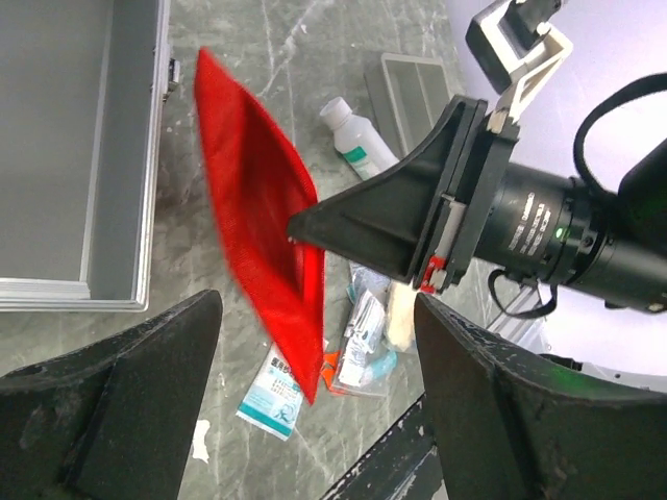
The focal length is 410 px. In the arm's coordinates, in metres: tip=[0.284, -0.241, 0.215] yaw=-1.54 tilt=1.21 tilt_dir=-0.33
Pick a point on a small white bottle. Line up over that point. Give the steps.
Small white bottle: pixel (357, 141)
Spot straight below the gripper: (147, 318)
Gap right in the picture ~ 0.180 m
Gap up in the picture ~ 0.185 m
Picture right, in the arm's axes = (cos(yaw), sin(yaw)) = (cos(-1.54), sin(-1.54)) = (0.031, -1.000)
Picture up, in the arm's axes = (-sin(yaw), cos(yaw)) = (1.000, 0.031)
Move = gap right * picture right + gap up * picture up = 0.180 * (0.031, -1.000) + 0.185 * (1.000, 0.031) = (0.191, -0.174) m
Goal = tip + move = (0.284, -0.241) + (0.191, -0.174) = (0.475, -0.415) m
Distance to move = sqrt(0.191**2 + (-0.174)**2) = 0.258 m
Lined up already (within 0.02 m)? 0.258 >= 0.02, so no
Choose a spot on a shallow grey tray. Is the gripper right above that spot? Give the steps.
Shallow grey tray: pixel (84, 63)
Spot straight below the gripper: (147, 318)
Gap right in the picture ~ -0.063 m
Gap up in the picture ~ 0.179 m
Picture right, in the arm's axes = (cos(yaw), sin(yaw)) = (cos(-1.54), sin(-1.54)) = (0.031, -1.000)
Picture up, in the arm's axes = (-sin(yaw), cos(yaw)) = (1.000, 0.031)
Move = gap right * picture right + gap up * picture up = -0.063 * (0.031, -1.000) + 0.179 * (1.000, 0.031) = (0.177, 0.069) m
Goal = tip + move = (0.284, -0.241) + (0.177, 0.069) = (0.461, -0.172) m
Distance to move = sqrt(0.177**2 + 0.069**2) = 0.190 m
Lined up (within 0.02 m)? 0.190 >= 0.02, so no
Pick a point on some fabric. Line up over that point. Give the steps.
Fabric: pixel (261, 182)
Spot straight below the gripper: (147, 318)
Gap right in the picture ~ 0.014 m
Gap up in the picture ~ 0.073 m
Picture right, in the arm's axes = (cos(yaw), sin(yaw)) = (cos(-1.54), sin(-1.54)) = (0.031, -1.000)
Picture up, in the arm's axes = (-sin(yaw), cos(yaw)) = (1.000, 0.031)
Move = gap right * picture right + gap up * picture up = 0.014 * (0.031, -1.000) + 0.073 * (1.000, 0.031) = (0.073, -0.012) m
Goal = tip + move = (0.284, -0.241) + (0.073, -0.012) = (0.357, -0.253) m
Distance to move = sqrt(0.073**2 + (-0.012)**2) = 0.074 m
Lined up already (within 0.02 m)? 0.074 >= 0.02, so no
